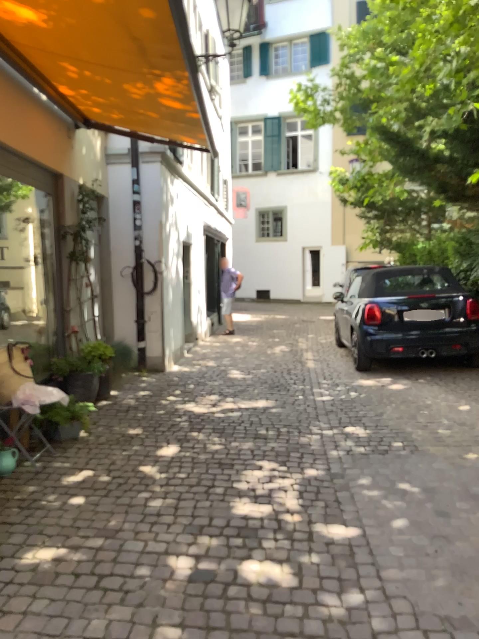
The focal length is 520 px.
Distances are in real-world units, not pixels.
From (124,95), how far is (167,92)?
0.54 metres

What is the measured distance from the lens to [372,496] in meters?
3.22

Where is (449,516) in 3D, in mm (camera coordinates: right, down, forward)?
(1168, 1114, 2936)

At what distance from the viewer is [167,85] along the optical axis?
374 centimetres

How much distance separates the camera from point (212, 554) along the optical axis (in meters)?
2.56

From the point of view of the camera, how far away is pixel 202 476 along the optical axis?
3.51 metres

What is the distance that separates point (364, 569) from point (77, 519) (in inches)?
61.1

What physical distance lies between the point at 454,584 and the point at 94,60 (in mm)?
3742

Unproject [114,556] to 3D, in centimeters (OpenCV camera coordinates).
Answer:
(-61, 115, 253)

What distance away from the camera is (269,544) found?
267cm

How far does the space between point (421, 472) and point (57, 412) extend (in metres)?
2.81

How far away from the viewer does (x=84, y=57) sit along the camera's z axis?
141 inches

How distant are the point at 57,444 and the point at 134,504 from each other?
1262 millimetres

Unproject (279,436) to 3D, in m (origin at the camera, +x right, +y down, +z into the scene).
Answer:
(0.33, 1.00, 4.39)

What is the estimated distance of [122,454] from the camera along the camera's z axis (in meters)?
3.91

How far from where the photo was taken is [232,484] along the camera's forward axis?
3.40m

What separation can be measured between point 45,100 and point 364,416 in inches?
164

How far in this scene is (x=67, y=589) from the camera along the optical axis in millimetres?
2271
